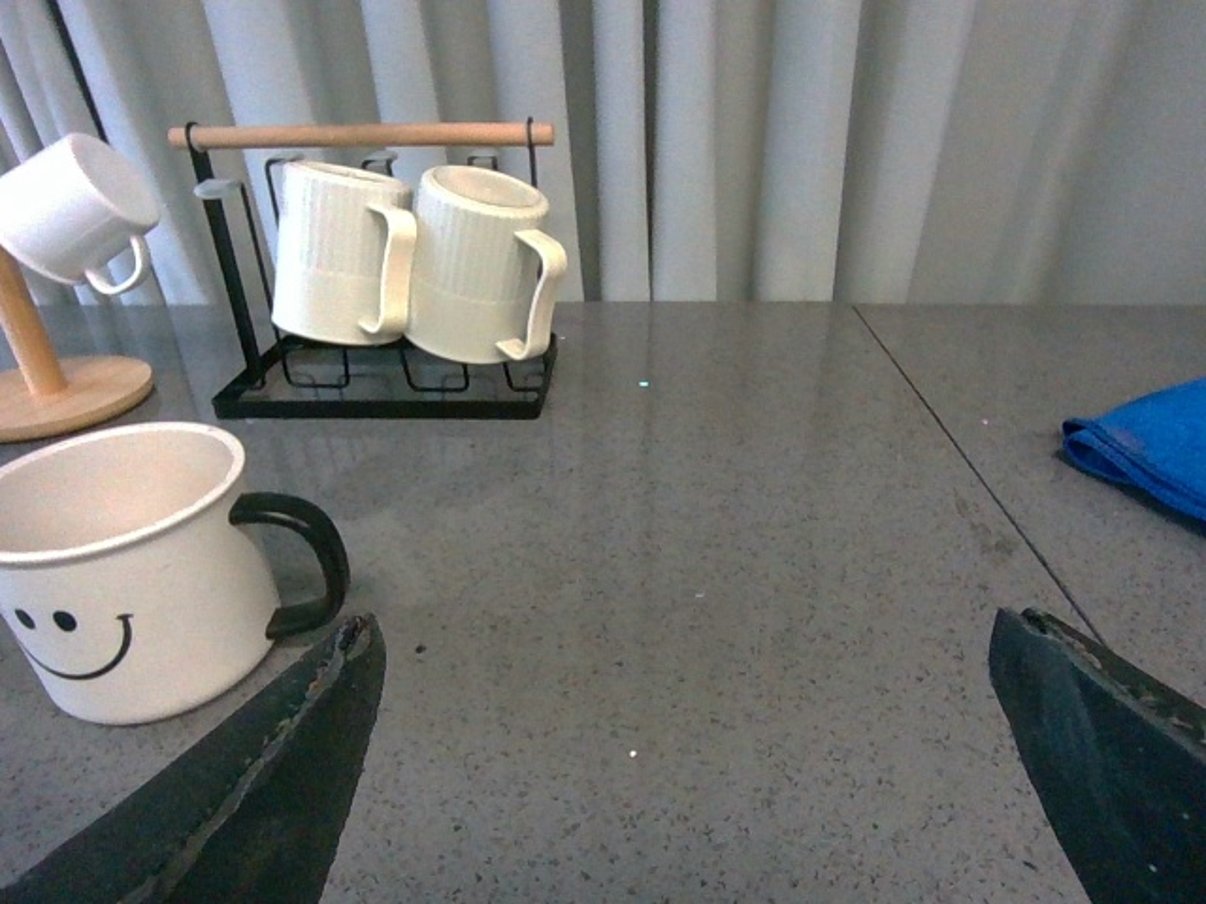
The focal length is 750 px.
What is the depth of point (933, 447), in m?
0.459
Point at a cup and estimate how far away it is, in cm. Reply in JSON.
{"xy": [114, 586], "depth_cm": 25.0}
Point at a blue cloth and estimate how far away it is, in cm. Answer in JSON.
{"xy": [1154, 454], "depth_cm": 40.5}
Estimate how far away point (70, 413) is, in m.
0.503
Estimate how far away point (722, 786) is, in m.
0.261
